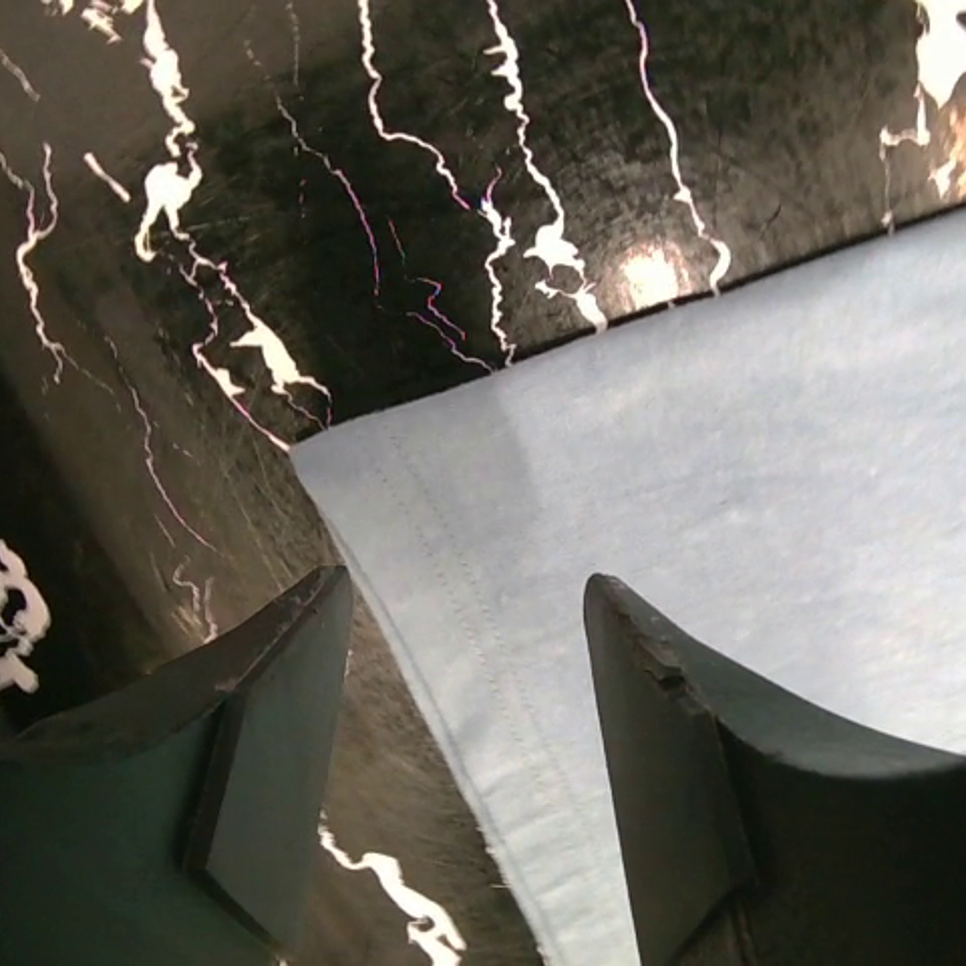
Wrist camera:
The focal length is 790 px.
[request] Given the gripper's current pointing direction, how far ahead of the fingertips is the cloth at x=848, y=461? Reply in plain English.
[reply] The forward distance from the fingertips along the tool axis to the cloth is 0.043 metres.
[request] Relative to the TCP, is the cloth off to the right?
[reply] yes
